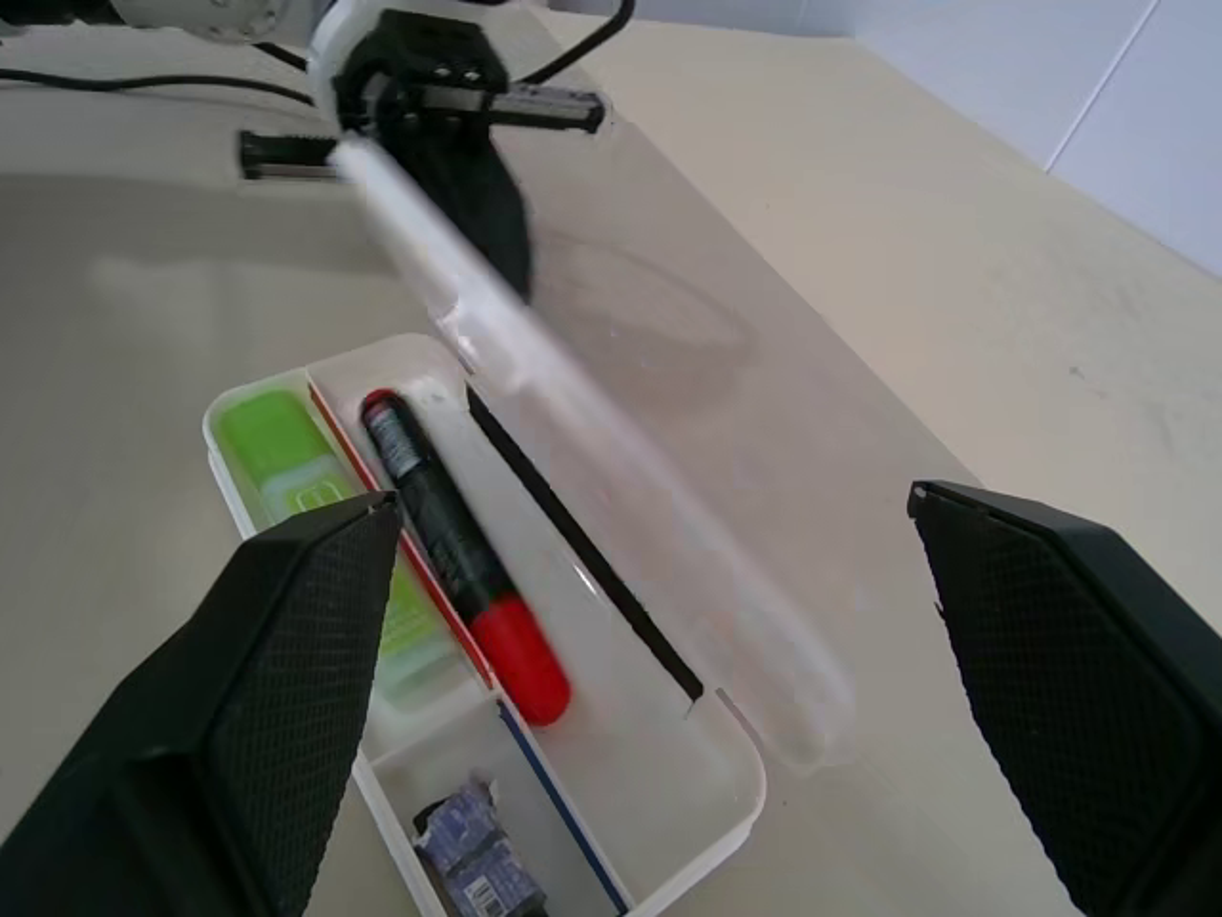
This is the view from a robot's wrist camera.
If a gradient fades the image to black at its top edge, which of the red marker near x=482, y=591 or the green marker near x=273, y=440 would be dimmed more?

The green marker.

If a person described the red marker near x=482, y=591 as being to the left of the green marker near x=273, y=440 here, did they get it right?

No.

Would a gripper moving from the green marker near x=273, y=440 to the red marker near x=482, y=591 need to go rightward in the frame?

Yes.

